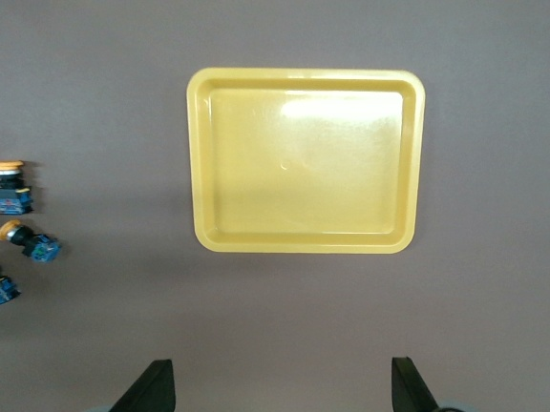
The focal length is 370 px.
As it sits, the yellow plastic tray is 1.1 inches tall.
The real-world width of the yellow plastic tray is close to 13.0 inches.
